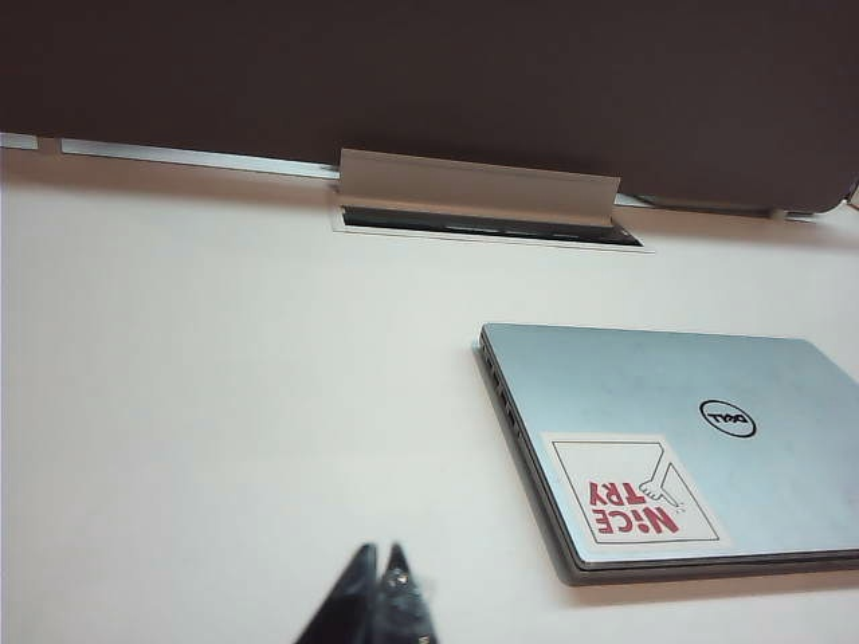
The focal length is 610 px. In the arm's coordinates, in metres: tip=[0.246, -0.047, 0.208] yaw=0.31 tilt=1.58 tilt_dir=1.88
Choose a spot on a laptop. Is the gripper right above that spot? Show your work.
Laptop: at (671, 444)
Spot straight below the gripper: below the image
Offset right in the image ≈ 0.188 m
Offset up in the image ≈ 0.257 m
Image right, in the arm's axes = (cos(yaw), sin(yaw)) = (cos(0.31), sin(0.31)) = (0.952, 0.305)
Image up, in the arm's axes = (-sin(yaw), cos(yaw)) = (-0.305, 0.952)
Move = offset right × image right + offset up × image up = 0.188 × (0.952, 0.305) + 0.257 × (-0.305, 0.952) = (0.101, 0.302) m
New position = tip + move = (0.246, -0.047) + (0.101, 0.302) = (0.347, 0.255) m
Distance to move = √(0.101² + 0.302²) = 0.318 m
Lined up (within 0.02 m)? 0.318 ≥ 0.02, so no
